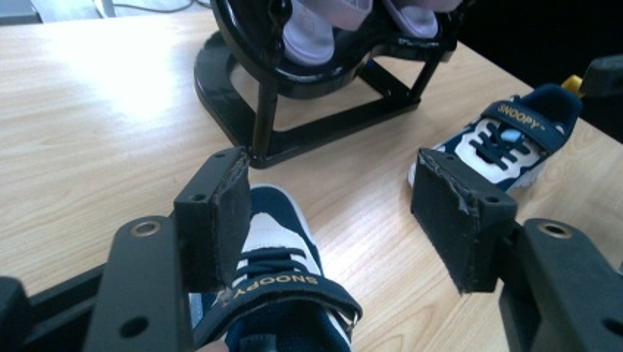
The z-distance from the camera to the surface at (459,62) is 58 centimeters.
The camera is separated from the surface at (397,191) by 33 centimeters.
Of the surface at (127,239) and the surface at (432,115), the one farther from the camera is the surface at (432,115).
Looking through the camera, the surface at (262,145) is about 29 centimeters away.
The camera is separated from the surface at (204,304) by 17 centimeters.
